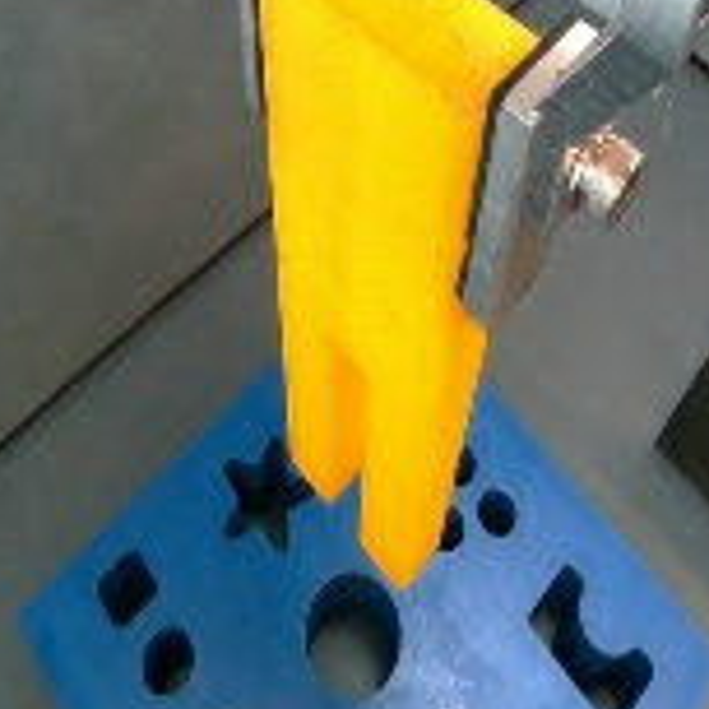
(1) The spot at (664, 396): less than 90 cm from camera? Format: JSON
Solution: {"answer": true}
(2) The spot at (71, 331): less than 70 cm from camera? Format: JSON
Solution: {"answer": true}
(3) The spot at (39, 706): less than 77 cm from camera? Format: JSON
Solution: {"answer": true}
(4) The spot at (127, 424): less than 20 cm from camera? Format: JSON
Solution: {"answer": false}
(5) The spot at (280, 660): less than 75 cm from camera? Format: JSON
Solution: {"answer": true}
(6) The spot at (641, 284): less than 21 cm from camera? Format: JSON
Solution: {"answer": false}
